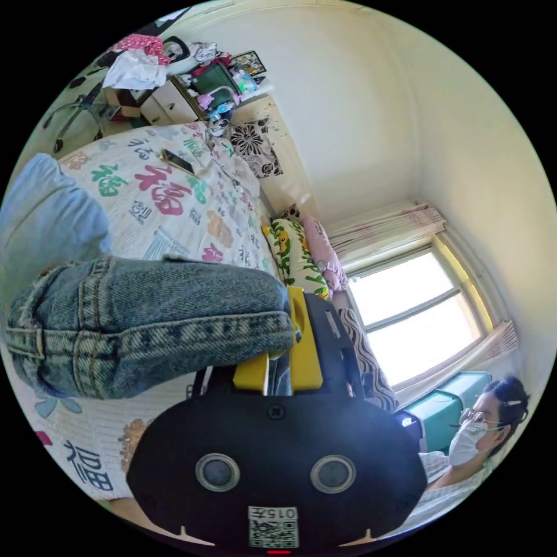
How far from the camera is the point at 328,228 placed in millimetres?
2190

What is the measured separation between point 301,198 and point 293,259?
0.992 metres

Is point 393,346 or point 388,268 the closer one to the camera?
point 393,346

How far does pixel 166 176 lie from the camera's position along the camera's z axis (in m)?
0.383

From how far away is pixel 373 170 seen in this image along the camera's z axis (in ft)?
5.349

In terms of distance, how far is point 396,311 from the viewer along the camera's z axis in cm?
155.4

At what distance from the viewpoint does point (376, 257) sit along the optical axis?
182.7 cm

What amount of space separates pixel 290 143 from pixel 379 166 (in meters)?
1.233

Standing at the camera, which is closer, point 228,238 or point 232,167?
point 228,238

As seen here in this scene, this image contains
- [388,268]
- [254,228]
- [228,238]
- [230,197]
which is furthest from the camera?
[388,268]

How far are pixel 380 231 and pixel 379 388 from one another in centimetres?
176.5

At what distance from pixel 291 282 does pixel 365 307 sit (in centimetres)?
103.0

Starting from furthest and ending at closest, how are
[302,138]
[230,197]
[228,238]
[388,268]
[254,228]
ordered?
[388,268]
[302,138]
[254,228]
[230,197]
[228,238]

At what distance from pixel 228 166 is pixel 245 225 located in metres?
0.471

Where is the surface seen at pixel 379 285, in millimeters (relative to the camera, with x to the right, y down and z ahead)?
(1214, 19, 1795)

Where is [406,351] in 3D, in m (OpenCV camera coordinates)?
(1.293, 0.699, 1.296)

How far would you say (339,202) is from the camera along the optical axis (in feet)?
6.628

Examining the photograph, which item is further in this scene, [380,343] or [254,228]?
[380,343]

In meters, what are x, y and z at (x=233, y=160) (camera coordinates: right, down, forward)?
(-0.364, -0.933, 0.993)

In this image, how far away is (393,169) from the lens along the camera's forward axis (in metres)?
1.589

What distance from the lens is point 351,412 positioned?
0.043 m

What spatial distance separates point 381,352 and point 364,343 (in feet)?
1.608

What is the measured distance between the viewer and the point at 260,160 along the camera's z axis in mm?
1196
